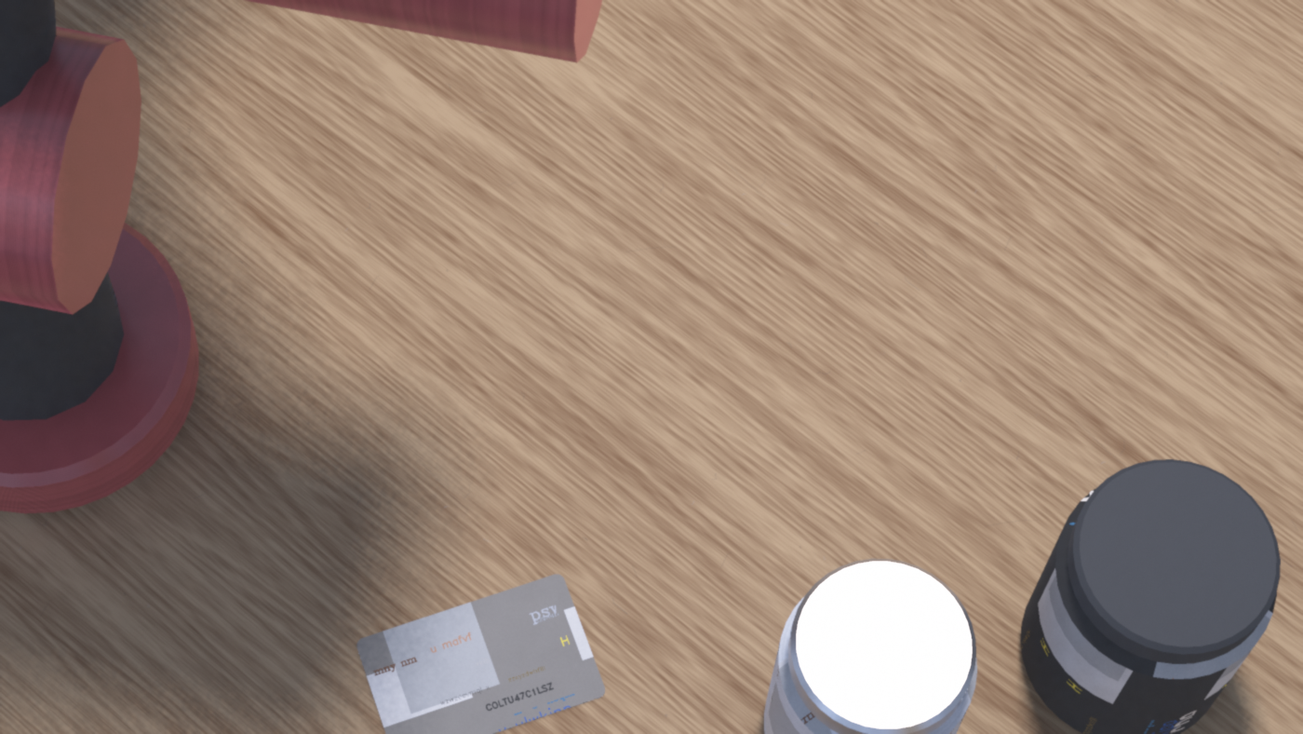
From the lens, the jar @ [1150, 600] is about 37.2 inches away.
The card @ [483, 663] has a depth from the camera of 40.9 inches.
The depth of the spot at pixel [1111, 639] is 37.5 inches.
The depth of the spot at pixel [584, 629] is 41.2 inches.
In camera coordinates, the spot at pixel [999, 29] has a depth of 46.1 inches.
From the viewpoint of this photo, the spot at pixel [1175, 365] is 43.5 inches away.
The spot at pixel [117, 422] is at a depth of 40.9 inches.
